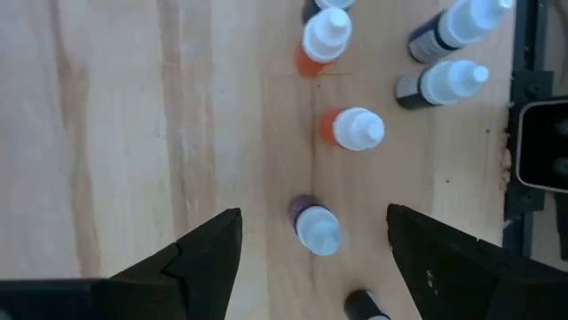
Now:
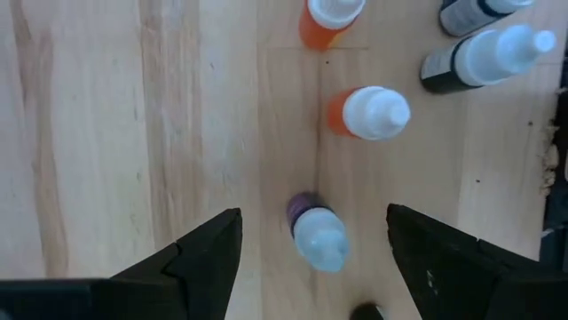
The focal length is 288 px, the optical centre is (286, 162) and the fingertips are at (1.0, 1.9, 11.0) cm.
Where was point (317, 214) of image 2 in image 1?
[315, 212]
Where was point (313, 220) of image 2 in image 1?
[312, 216]
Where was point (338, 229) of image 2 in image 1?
[332, 222]
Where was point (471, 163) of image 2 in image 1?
[441, 166]
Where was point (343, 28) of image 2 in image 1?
[331, 62]
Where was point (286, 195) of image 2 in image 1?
[287, 196]
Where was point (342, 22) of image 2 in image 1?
[329, 58]
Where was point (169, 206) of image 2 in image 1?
[187, 209]
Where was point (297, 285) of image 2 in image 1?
[300, 276]
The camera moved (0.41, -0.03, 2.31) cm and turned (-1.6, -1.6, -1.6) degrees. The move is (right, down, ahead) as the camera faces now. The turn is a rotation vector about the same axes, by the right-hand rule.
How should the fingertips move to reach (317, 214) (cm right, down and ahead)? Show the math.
In image 1: (315, 212)
Lens distortion: small
Without the rotation = (315, 212) rotated by (1.6, 1.6, 1.6) degrees = (322, 205)
Parallax in y = 205 − 214 = -9 px, too small to triangulate
Depth by eye ≈ 10.0 cm
Right of the camera = (x − centre x) × depth / focal length = (317 − 286) × 10.0 / 288 = 1.1 cm
Down from the camera = (y − centre y) × depth / focal length = (214 − 162) × 10.0 / 288 = 1.8 cm
Offset = (right, down, depth) − fingertips = (1.1, 1.8, 10.0) − (1.0, 1.9, 11.0) = (0.1, -0.1, -1.0) cm
Would closing now pinch that exact spot? yes
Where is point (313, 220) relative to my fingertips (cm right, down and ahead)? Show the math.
In image 1: (312, 216)
Lens distortion: small
Without the rotation = (312, 216) rotated by (1.6, 1.6, 1.6) degrees = (319, 209)
Parallax in y = 209 − 220 = -11 px
Pixels from centre = 209 − 162 = 47 px
Depth = (focal length × move down − pixels from centre × move ahead) / parallax = (288 × (-0.03) − 47 × 2.31) / (-11) = (-8.64 − 108.57) / (-11) = -117.21 / (-11) = 10.7 cm
Right of the camera = (x − centre x) × depth / focal length = (313 − 286) × 10.7 / 288 = 1.0 cm
Down from the camera = (y − centre y) × depth / focal length = (220 − 162) × 10.7 / 288 = 2.2 cm
Offset = (right, down, depth) − fingertips = (1.0, 2.2, 10.7) − (1.0, 1.9, 11.0) = (0.0, 0.3, -0.3) cm
Would closing now pinch that exact spot? yes
